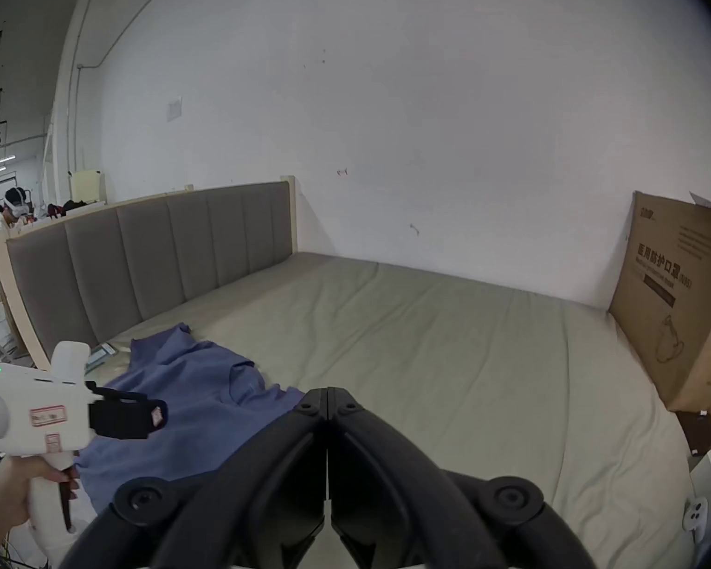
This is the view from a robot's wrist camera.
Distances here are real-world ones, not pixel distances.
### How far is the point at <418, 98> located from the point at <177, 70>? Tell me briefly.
Approximately 179.7 centimeters.

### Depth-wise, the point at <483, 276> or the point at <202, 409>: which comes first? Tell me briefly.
Going with the point at <202, 409>.

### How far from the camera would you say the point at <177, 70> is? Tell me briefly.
120.4 centimeters.

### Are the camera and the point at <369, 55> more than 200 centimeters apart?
no

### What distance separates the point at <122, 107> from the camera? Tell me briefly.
164.7 centimeters.

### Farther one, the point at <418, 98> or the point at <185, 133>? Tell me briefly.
The point at <185, 133>.

